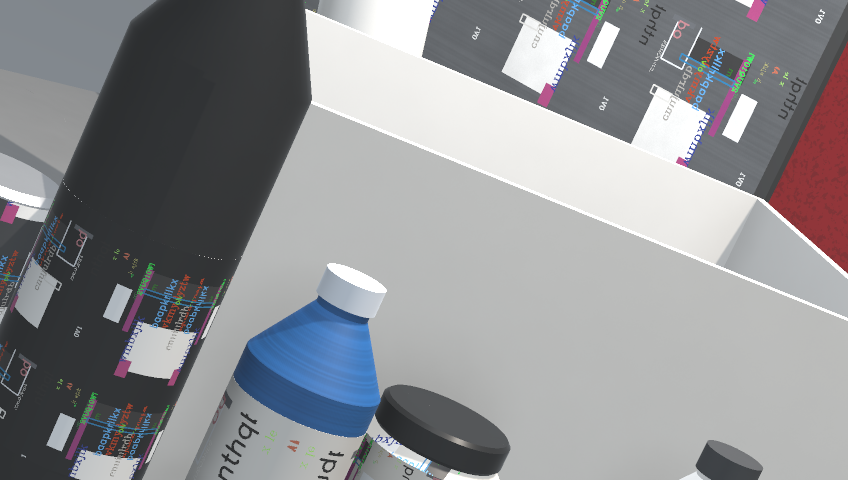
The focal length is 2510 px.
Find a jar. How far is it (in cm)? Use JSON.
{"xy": [428, 440], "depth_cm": 116.9}
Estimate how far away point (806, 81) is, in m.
1.713
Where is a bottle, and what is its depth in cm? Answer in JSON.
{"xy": [300, 391], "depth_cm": 114.1}
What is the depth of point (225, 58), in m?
1.082
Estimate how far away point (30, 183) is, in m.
1.282
